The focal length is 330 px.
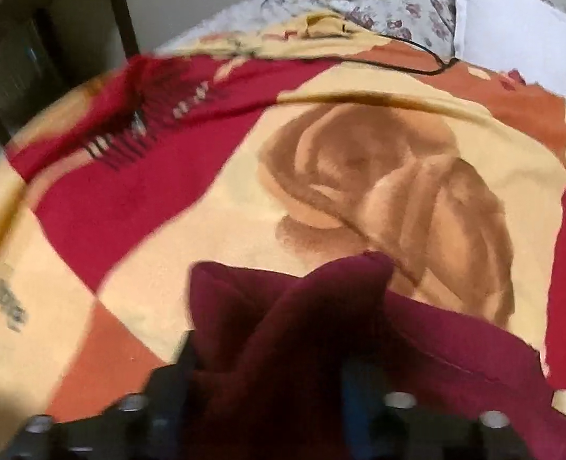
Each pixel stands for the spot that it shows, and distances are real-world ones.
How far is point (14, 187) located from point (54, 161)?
43 mm

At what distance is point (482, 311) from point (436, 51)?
1.775 ft

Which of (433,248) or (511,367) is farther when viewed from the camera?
(433,248)

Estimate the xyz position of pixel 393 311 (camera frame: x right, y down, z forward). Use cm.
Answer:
(4.7, 3.4, 12.9)

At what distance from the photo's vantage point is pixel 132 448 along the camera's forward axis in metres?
0.056

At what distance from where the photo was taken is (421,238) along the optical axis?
178 mm

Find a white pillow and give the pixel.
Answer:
[536, 40]

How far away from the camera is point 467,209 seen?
0.187 meters

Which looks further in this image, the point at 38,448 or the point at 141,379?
the point at 141,379

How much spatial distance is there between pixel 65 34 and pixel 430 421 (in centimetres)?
221.8

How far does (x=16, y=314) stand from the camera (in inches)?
6.16

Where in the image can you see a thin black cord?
(415,71)

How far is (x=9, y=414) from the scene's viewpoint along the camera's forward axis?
0.122 m

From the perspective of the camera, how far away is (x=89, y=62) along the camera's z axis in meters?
1.502

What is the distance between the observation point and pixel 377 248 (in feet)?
0.559

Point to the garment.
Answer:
[288,305]

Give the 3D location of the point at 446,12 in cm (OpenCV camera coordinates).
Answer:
(32.0, -42.3, 46.5)

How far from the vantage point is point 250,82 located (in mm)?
283

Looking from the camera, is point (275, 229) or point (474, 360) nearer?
point (474, 360)

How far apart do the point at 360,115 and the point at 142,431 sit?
214mm
